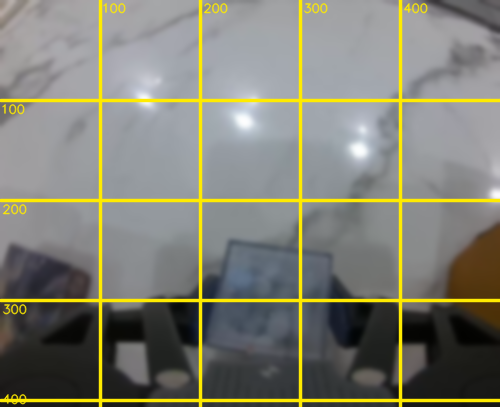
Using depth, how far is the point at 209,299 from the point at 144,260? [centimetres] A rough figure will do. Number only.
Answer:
8
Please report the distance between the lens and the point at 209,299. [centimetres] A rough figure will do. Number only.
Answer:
12
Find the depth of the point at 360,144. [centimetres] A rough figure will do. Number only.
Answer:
21
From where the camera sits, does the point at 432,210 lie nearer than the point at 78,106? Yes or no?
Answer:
yes
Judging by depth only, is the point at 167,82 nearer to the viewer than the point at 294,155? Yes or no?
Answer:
no
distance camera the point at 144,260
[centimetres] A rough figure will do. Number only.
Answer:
19
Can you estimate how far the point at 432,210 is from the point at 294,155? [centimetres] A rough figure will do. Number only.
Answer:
10
